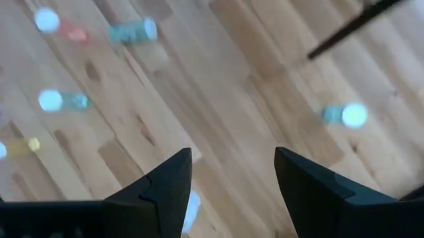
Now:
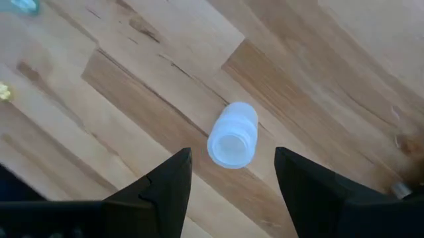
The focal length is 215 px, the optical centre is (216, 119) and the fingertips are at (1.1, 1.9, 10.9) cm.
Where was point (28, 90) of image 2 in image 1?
[54, 148]
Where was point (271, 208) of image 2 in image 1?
out of view
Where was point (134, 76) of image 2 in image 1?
[135, 162]
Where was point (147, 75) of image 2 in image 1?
[143, 164]
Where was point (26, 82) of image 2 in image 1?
[55, 144]
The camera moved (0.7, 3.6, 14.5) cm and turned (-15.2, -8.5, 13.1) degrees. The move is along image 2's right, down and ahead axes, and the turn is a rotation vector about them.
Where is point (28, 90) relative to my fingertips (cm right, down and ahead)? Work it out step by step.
In image 1: (54, 148)
Lens distortion: small
With the camera's turn undone = (54, 148) rotated by (15.2, 8.5, -13.1) degrees = (105, 120)
Parallax in x = 105 - 28 = 77 px
Pixels from centre = 105 - 216 = -111 px
Depth = (focal length * move right - pixels from centre * move ahead) / parallax = (215 * 0.7 - (-111) * 14.5) / 77 = (150.5 - (-1609.5)) / 77 = 1760 / 77 = 22.9 cm
Right of the camera ≈ -20.4 cm
Down from the camera ≈ -3.2 cm
Offset = (right, down, depth) - fingertips = (-20.4, -3.2, 22.9) - (1.1, 1.9, 10.9) = (-21.5, -5.1, 12.0) cm
Between the fingers? no
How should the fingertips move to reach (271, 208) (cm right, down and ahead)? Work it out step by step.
In image 1: out of view, so can't triangulate
Depth ≈ 22.3 cm
Right of the camera = (x - centre x) * depth / focal length = (271 - 216) * 22.3 / 215 = 5.7 cm
Down from the camera = (y - centre y) * depth / focal length = (208 - 119) * 22.3 / 215 = 9.2 cm
Offset = (right, down, depth) - fingertips = (5.7, 9.2, 22.3) - (1.1, 1.9, 10.9) = (4.6, 7.3, 11.4) cm
Between the fingers? no
